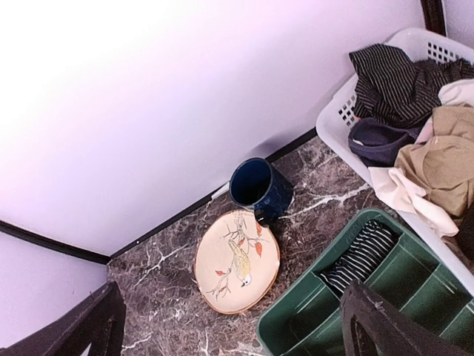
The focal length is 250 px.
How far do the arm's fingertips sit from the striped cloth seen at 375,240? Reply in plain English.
It measures 27.1 centimetres.

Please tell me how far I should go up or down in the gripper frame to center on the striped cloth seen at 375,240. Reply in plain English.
It's 10.9 centimetres down in the gripper's frame.

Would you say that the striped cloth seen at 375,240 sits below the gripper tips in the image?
No.

